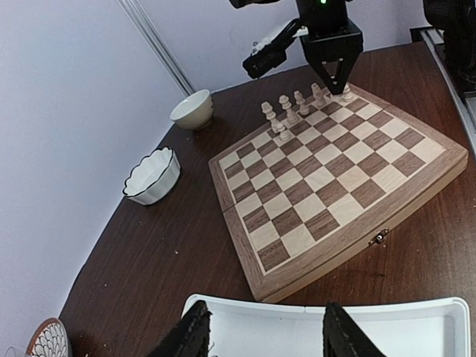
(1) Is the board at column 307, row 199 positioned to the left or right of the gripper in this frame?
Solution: right
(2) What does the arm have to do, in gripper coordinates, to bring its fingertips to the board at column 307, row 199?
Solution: right: 4.7 cm, down: 6.8 cm, forward: 21.1 cm
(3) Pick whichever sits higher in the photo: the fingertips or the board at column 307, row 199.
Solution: the board at column 307, row 199
